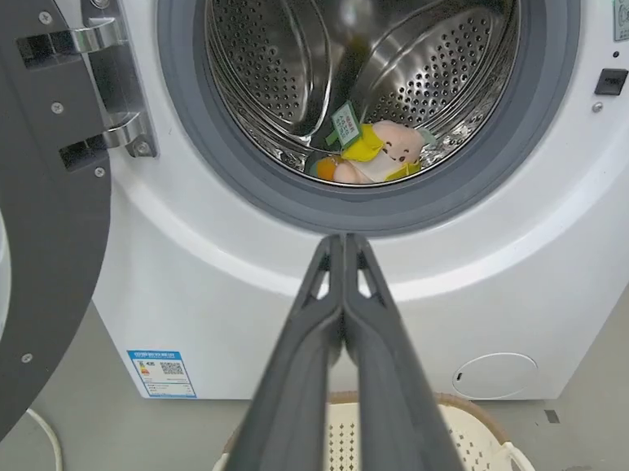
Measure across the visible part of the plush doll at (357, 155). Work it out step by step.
Actual span ~ 16.6 cm
Opposite edges: (313, 164), (432, 142)
Span in pixels = sqrt((432 - 313)**2 + (164 - 142)**2) = 121 px
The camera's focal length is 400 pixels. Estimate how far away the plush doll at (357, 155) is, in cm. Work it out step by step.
Depth = focal length * actual span / span in pixels = 400 * 16.6 / 121 = 54.9 cm
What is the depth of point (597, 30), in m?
0.31
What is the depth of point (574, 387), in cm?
63.1
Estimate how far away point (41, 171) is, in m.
0.28
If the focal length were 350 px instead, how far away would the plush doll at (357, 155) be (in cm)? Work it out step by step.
Depth = focal length * actual span / span in pixels = 350 * 16.6 / 121 = 48.0 cm
